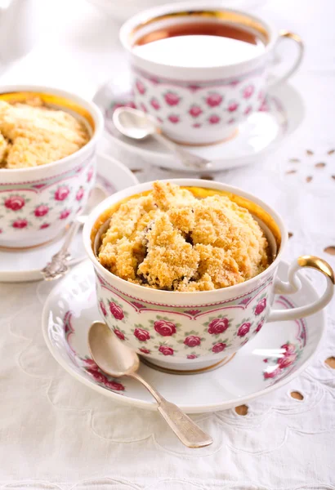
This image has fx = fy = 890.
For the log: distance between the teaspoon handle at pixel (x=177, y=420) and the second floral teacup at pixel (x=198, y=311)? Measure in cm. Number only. 4.9
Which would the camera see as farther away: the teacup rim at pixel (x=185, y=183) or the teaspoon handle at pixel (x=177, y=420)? teacup rim
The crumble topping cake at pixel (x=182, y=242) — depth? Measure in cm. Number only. 41.3
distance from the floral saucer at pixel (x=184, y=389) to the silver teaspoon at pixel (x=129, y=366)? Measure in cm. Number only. 2.9
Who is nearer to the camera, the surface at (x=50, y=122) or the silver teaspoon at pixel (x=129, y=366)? silver teaspoon at pixel (x=129, y=366)
